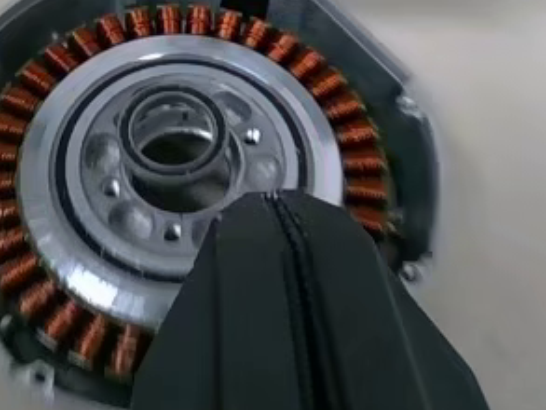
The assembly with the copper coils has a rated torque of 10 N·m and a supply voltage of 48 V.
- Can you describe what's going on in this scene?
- A dark, tapered gripper reaches up from the bottom of the view over a round mechanical part with a silvery metal ring and a hole in its middle. Copper-coloured coils surround the ring inside a dark casing, and everything rests on a plain, pale surface.
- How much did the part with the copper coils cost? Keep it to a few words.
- Can't tell from the photo.
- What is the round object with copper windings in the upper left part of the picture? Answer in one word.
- Motor
- How much further away from here is the surface at (x=196, y=209) than the surface at (x=317, y=233) (cm)?
- 5.5 cm
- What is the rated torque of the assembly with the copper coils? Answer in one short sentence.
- Its rated torque is 10 N·m.
